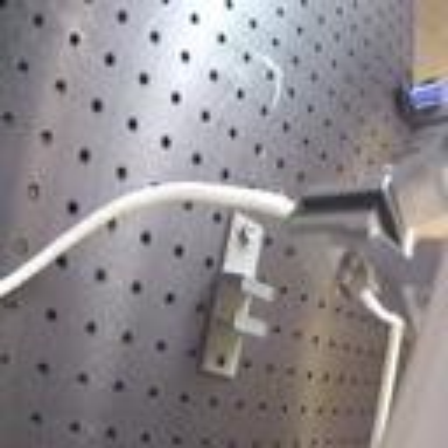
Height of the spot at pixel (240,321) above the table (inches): 1
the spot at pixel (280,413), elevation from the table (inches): 0
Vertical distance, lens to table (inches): 9
